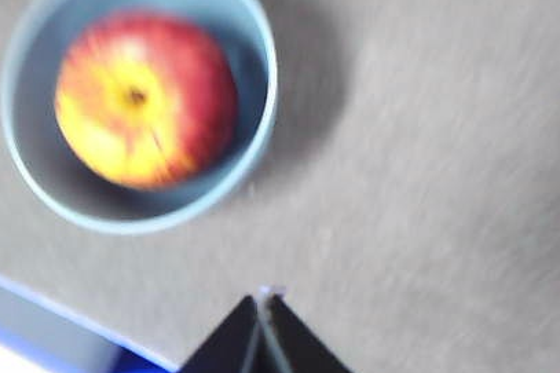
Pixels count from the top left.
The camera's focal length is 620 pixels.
Suppose a robot drags the apple a little to the left. Relative to the image, is that toward the centre or away from the centre?
[1] away from the centre
[2] toward the centre
1
If the apple must leave the photo by the nearest side, which way does it travel, left or right?
[1] left
[2] right
1
